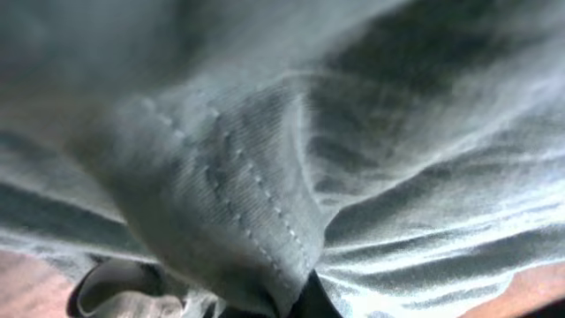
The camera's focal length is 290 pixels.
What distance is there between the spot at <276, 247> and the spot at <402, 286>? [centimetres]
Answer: Approximately 8.9cm.
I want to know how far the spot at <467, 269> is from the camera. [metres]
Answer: 0.141m, roughly.
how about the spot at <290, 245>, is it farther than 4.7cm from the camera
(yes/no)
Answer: yes
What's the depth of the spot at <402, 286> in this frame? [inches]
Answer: 5.3in, roughly.
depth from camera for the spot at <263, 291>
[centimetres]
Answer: Roughly 6.6cm.
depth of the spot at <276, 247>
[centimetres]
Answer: 7.9cm, roughly.
